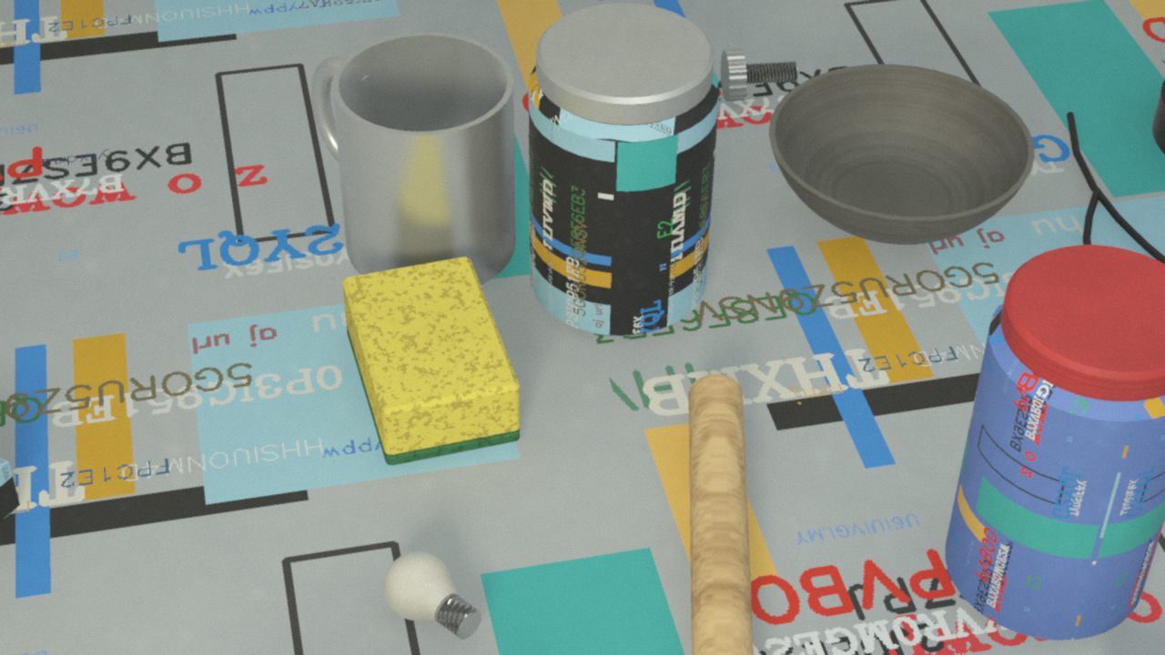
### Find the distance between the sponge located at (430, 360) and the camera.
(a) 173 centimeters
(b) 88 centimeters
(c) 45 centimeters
b

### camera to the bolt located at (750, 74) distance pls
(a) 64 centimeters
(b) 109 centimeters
b

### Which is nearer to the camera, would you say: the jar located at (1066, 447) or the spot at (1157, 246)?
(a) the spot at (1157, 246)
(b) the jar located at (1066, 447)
b

